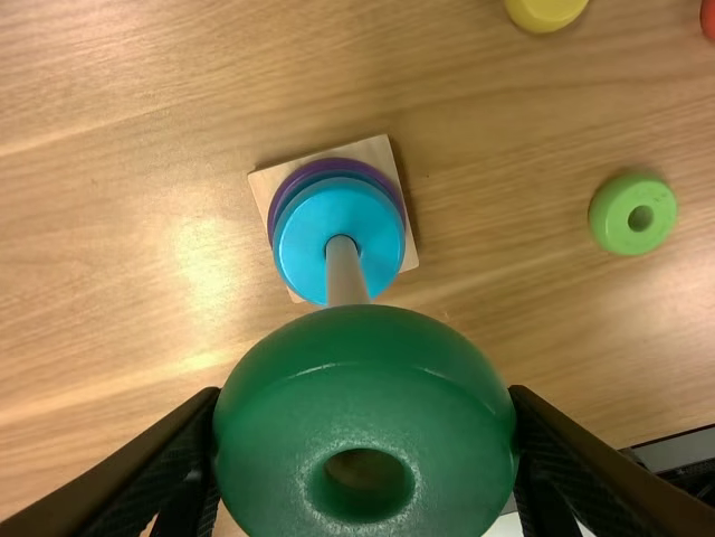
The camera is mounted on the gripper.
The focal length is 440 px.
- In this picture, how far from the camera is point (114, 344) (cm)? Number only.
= 29.3
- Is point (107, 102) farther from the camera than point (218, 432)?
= Yes
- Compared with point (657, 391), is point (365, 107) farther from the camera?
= No
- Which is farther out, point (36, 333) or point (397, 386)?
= point (36, 333)
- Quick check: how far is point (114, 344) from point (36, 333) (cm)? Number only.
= 4.9
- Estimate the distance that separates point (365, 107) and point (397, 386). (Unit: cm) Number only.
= 21.9
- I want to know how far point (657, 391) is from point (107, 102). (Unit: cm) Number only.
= 43.9
